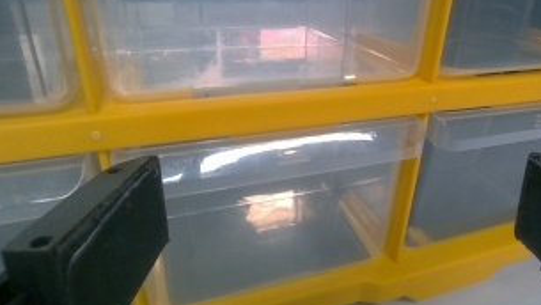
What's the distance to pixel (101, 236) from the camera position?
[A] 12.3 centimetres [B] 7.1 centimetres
[B]
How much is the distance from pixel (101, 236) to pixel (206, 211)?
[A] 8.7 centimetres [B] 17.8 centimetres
[A]
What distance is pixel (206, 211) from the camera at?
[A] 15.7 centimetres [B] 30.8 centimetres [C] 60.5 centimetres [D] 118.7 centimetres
[A]
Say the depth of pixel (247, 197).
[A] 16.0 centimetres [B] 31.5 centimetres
[A]
